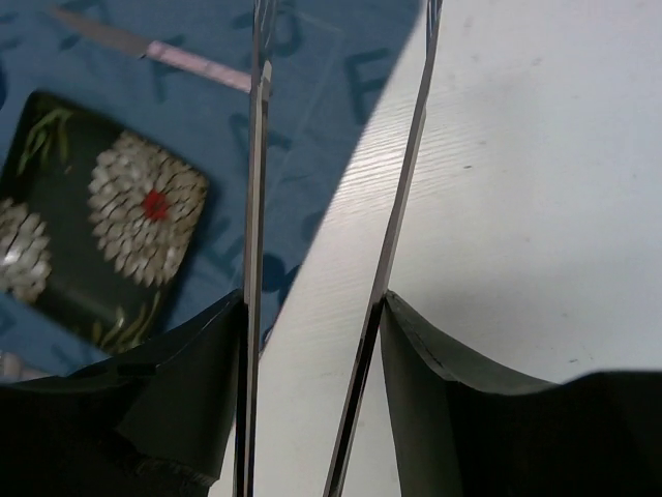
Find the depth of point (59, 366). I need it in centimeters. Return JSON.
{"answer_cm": 40}
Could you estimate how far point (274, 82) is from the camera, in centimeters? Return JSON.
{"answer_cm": 34}
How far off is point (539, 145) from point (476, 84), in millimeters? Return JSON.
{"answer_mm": 68}
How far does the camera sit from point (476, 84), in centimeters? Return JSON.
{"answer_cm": 32}
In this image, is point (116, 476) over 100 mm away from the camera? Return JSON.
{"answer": false}
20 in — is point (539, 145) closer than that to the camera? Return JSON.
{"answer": true}
